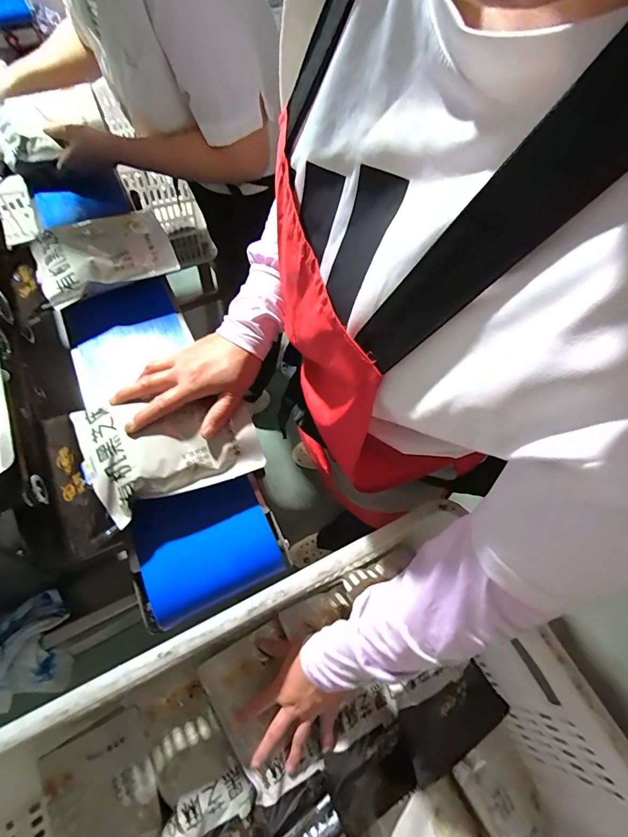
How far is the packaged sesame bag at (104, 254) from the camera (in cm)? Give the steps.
Endpoints: (36, 277), (166, 234)
True size ≈ 19.2 cm
Apparent size = √((166 - 36)² + (277 - 234)²) = 137 px
Focal length ≈ 390 px
Distance = focal length × true size / apparent size = 390 × 19.2 / 137 = 54.7 cm
